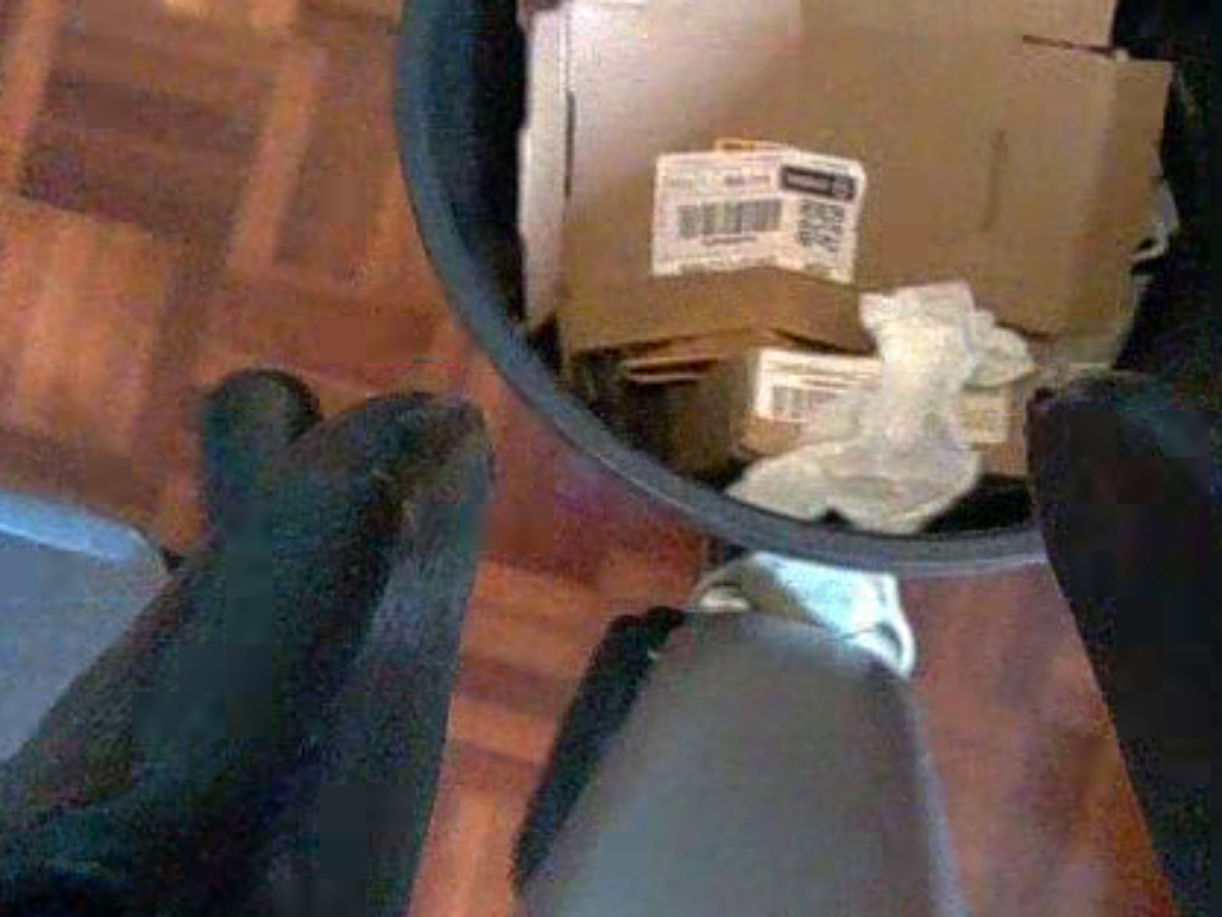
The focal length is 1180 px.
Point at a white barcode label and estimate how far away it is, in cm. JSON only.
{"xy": [783, 209], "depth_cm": 43.1}
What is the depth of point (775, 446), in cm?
38.0
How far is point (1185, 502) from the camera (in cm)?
7.7
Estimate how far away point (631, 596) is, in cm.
65.0
